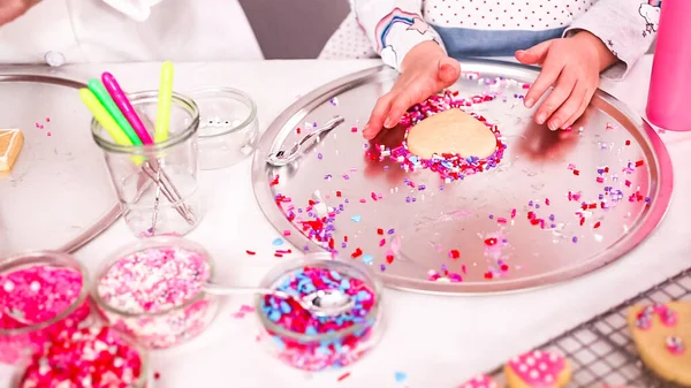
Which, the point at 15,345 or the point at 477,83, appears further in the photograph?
the point at 477,83

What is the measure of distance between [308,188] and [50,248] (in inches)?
11.7

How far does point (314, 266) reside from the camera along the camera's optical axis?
0.67m

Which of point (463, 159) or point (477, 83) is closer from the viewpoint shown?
point (463, 159)

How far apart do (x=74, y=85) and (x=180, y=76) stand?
0.53 feet

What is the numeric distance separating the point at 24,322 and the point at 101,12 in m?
0.70

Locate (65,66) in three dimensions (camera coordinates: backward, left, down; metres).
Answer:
(-1.11, 0.45, -0.21)

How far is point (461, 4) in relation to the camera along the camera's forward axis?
117 cm

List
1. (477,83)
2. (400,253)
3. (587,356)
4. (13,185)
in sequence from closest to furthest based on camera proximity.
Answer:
(587,356) < (400,253) < (13,185) < (477,83)

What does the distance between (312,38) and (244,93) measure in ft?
3.59

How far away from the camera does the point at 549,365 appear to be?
551 mm

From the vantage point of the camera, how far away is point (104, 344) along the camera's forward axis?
0.58m

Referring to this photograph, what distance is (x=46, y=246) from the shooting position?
76 centimetres

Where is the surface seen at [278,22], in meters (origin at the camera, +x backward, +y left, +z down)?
(-1.97, 0.19, -0.49)

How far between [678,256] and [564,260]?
0.37 ft

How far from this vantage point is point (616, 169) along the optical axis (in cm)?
82

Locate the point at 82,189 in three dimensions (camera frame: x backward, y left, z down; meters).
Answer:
(-0.85, 0.32, -0.01)

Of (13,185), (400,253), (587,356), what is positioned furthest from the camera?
(13,185)

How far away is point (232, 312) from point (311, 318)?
0.10 metres

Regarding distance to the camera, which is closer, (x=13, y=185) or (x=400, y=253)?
(x=400, y=253)

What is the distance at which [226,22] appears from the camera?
1.21m

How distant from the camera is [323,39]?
6.55ft

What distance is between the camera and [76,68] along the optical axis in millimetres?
1099
